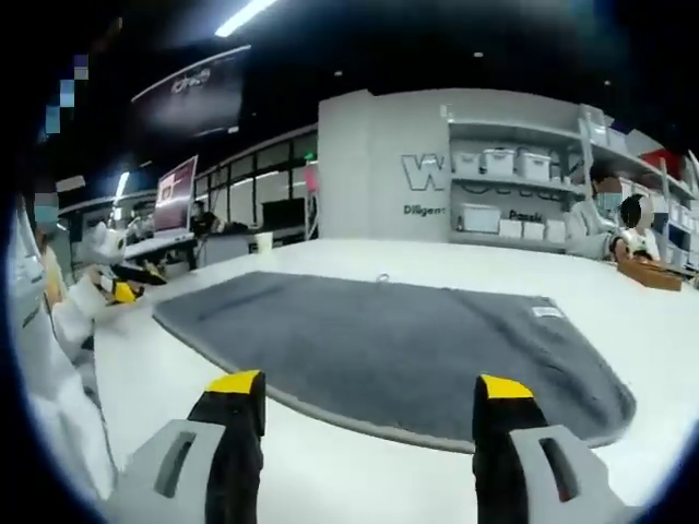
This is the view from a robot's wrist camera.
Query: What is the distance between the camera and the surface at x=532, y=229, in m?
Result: 1.84 meters
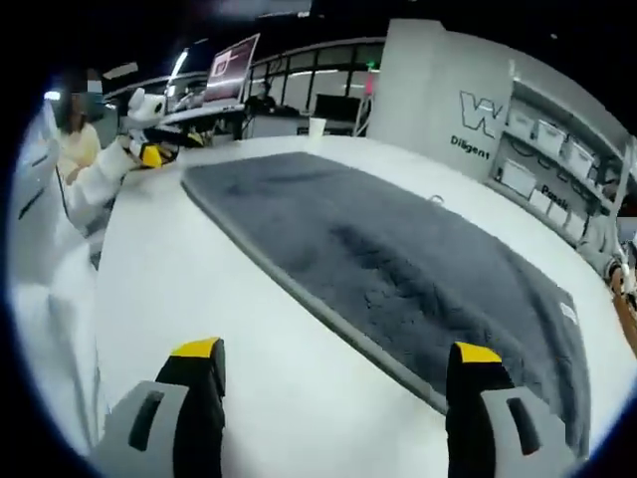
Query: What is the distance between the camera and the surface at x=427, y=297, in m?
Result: 0.17 meters
